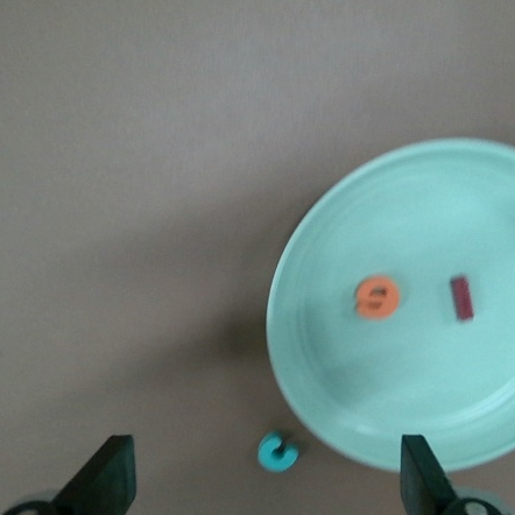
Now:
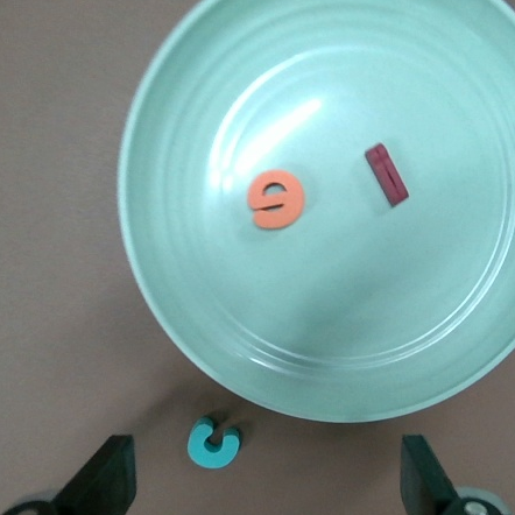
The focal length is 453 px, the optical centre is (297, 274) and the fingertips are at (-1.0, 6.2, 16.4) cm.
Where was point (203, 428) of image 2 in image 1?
[274, 441]
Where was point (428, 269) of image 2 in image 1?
[469, 370]
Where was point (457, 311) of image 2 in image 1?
[481, 404]
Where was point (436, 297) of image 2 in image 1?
[469, 390]
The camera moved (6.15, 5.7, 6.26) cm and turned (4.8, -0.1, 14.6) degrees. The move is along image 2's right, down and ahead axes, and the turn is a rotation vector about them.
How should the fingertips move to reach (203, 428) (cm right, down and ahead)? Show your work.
Same point in image 1: (274, 441)
Lens distortion: small
Without the rotation = (274, 441) rotated by (-4.8, 0.1, -14.6) degrees = (323, 486)
Disparity in x = 323 − 203 = 120 px
Pixels from centre = 323 − 297 = 26 px
Depth = (focal length × move right − pixels from centre × move ahead) / disparity = (453 × 6.15 − 26 × 6.26) / 120 = (2785.95 − 162.76) / 120 = 2623.19 / 120 = 21.9 cm
Right of the camera = (x − centre x) × depth / focal length = (203 − 297) × 21.9 / 453 = -4.5 cm
Down from the camera = (y − centre y) × depth / focal length = (428 − 274) × 21.9 / 453 = 7.4 cm
From the fingertips = (right, down, depth) − fingertips = (-4.5, 7.4, 21.9) − (-1.0, 6.2, 16.4) = (-3.5, 1.2, 5.5) cm
Would closing now pinch that exact spot? no
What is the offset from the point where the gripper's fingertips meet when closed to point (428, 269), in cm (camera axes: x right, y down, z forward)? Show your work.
Same point in image 1: (469, 370)
Lens distortion: small
Without the rotation = (469, 370) rotated by (-4.8, 0.1, -14.6) degrees = (497, 362)
Disparity in y = 362 − 269 = 93 px
Pixels from centre = 362 − 274 = 88 px
Depth = (focal length × move down − pixels from centre × move ahead) / disparity = (453 × 5.7 − 88 × 6.26) / 93 = (2582.1 − 550.88) / 93 = 2031.22 / 93 = 21.8 cm
Right of the camera = (x − centre x) × depth / focal length = (428 − 297) × 21.8 / 453 = 6.3 cm
Down from the camera = (y − centre y) × depth / focal length = (269 − 274) × 21.8 / 453 = -0.2 cm
From the fingertips = (right, down, depth) − fingertips = (6.3, -0.2, 21.8) − (-1.0, 6.2, 16.4) = (7.3, -6.4, 5.4) cm
Would closing now pinch that exact spot? no
